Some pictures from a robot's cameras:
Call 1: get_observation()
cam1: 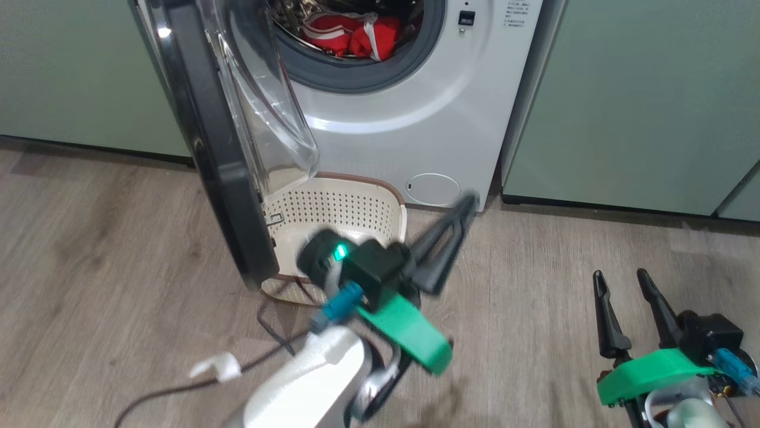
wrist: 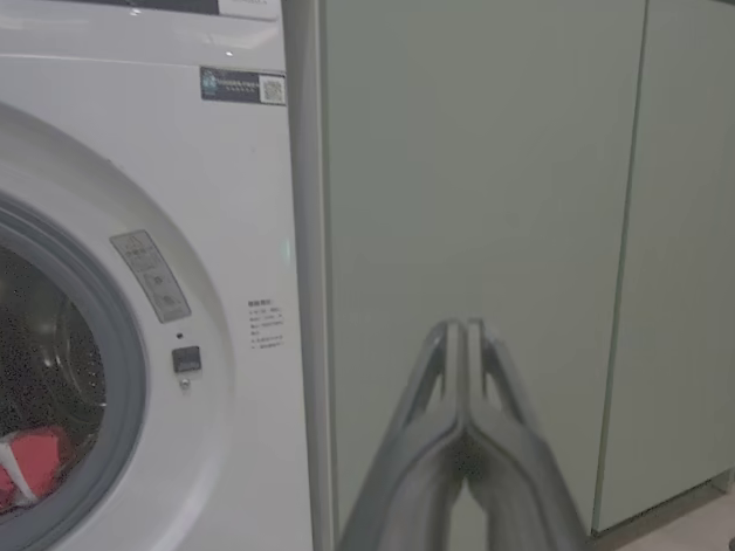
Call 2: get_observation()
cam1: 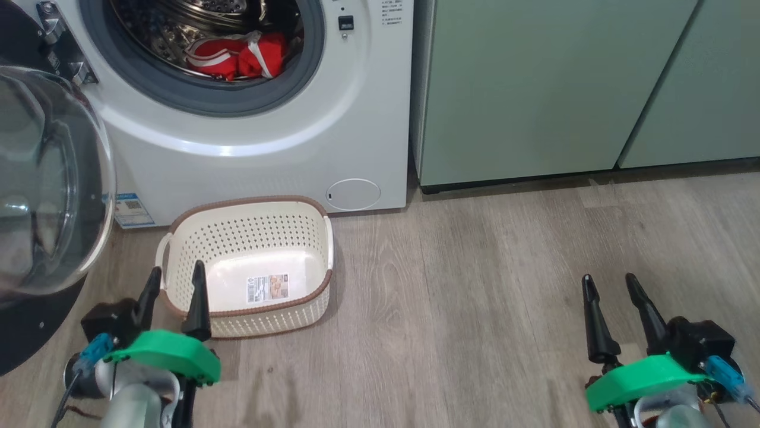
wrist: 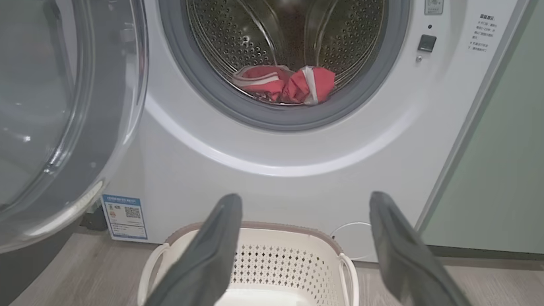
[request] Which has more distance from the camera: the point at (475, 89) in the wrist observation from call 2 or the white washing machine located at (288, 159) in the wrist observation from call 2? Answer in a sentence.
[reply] For the white washing machine located at (288, 159) in the wrist observation from call 2 versus the point at (475, 89) in the wrist observation from call 2, the deeper object is the white washing machine located at (288, 159) in the wrist observation from call 2.
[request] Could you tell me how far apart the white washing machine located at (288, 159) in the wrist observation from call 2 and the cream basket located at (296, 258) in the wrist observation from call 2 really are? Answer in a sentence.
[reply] The white washing machine located at (288, 159) in the wrist observation from call 2 and the cream basket located at (296, 258) in the wrist observation from call 2 are 20.1 centimetres apart.
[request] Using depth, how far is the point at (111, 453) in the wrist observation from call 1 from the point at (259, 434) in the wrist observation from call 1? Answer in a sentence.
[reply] The actual distance between the point at (111, 453) in the wrist observation from call 1 and the point at (259, 434) in the wrist observation from call 1 is close to 12.4 centimetres.
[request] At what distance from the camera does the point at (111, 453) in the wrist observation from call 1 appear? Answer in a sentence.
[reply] The z-distance from the camera to the point at (111, 453) in the wrist observation from call 1 is 54.4 centimetres.
